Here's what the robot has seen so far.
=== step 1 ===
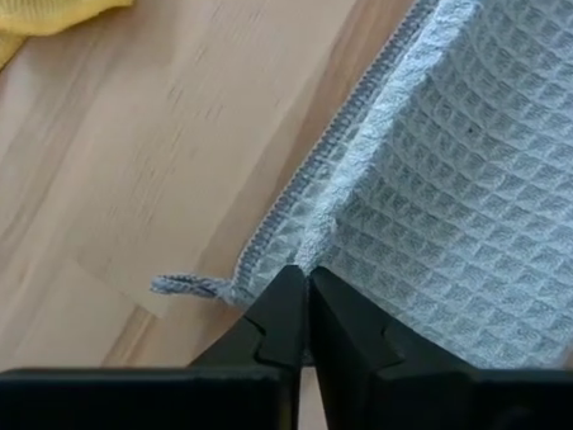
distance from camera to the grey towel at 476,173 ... 14.2 cm.
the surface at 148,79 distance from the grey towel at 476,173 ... 12.3 cm.
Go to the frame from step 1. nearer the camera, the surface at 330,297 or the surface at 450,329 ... The surface at 330,297.
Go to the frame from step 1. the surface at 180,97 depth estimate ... 15.3 cm.
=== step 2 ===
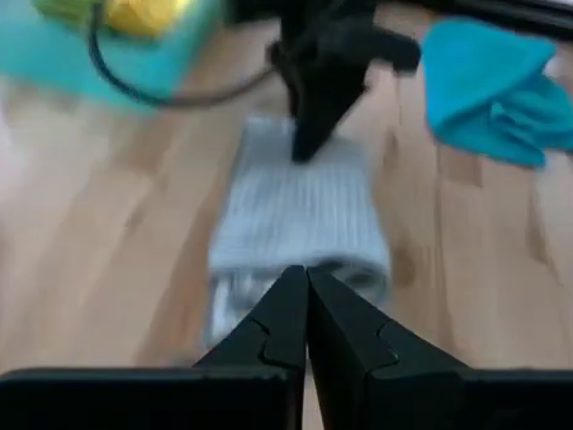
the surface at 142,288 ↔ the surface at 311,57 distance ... 18.5 cm.
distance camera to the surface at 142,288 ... 26.0 cm.
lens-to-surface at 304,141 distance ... 30.0 cm.
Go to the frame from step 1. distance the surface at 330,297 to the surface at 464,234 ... 7.8 cm.
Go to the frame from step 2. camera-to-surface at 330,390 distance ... 7.9 cm.
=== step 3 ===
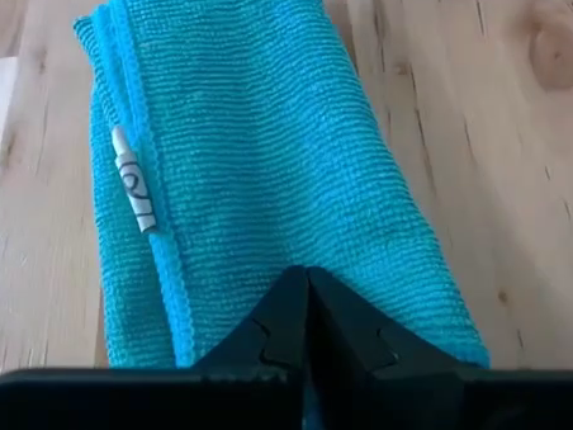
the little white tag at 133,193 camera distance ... 10.7 cm.
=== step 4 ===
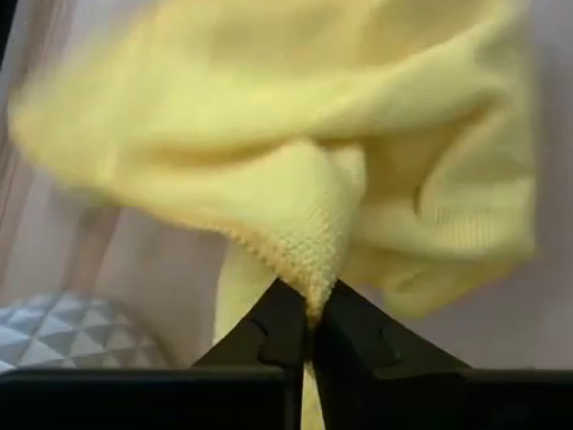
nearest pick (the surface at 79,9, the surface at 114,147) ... The surface at 114,147.
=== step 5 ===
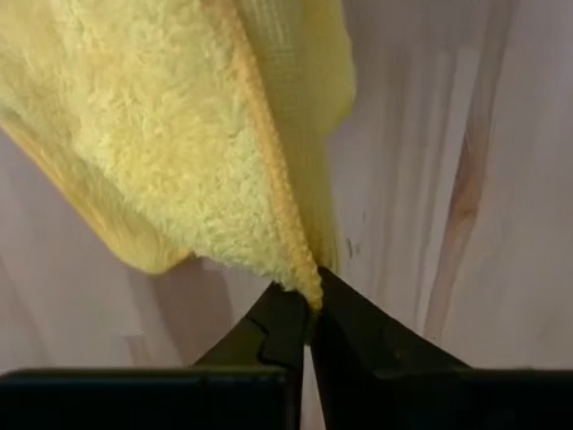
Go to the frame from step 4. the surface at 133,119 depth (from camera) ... 16.2 cm.
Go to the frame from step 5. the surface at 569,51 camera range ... 18.3 cm.
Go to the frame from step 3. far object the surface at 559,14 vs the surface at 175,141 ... The surface at 559,14.
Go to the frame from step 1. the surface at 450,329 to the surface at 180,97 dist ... 12.6 cm.
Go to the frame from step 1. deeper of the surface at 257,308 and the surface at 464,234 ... The surface at 464,234.
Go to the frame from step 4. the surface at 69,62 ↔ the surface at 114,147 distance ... 6.7 cm.
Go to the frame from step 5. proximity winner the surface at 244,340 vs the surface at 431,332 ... The surface at 244,340.
